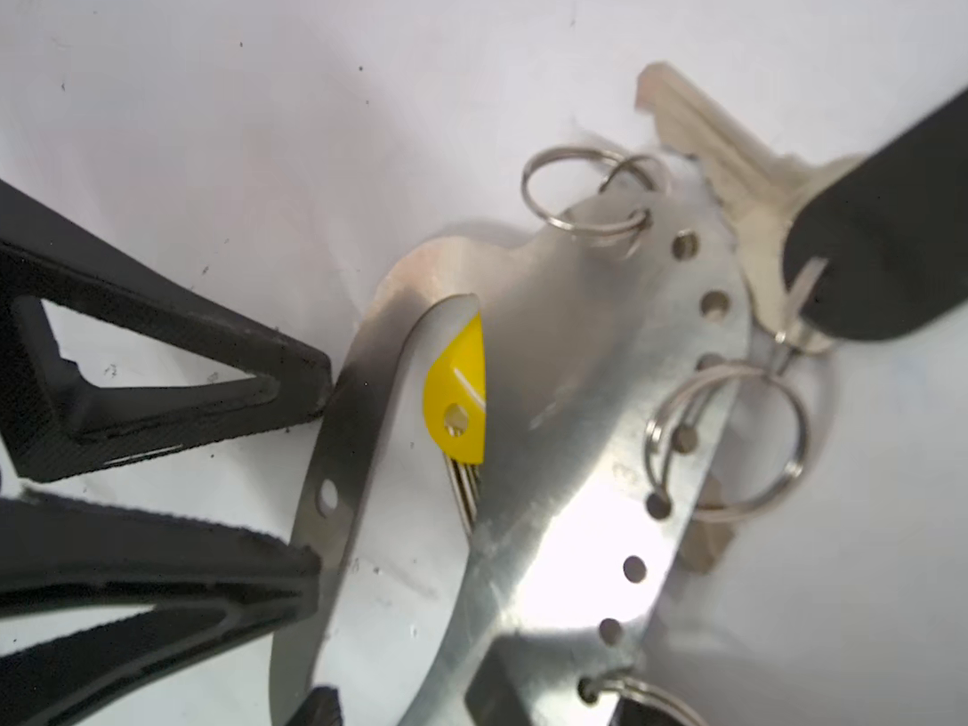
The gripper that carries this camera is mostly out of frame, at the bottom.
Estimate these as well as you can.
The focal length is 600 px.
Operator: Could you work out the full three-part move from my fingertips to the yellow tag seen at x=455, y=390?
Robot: For the jaws to reach the yellow tag seen at x=455, y=390, they need to travel 0.3 cm to the left, 3.1 cm up and 4.5 cm forward.
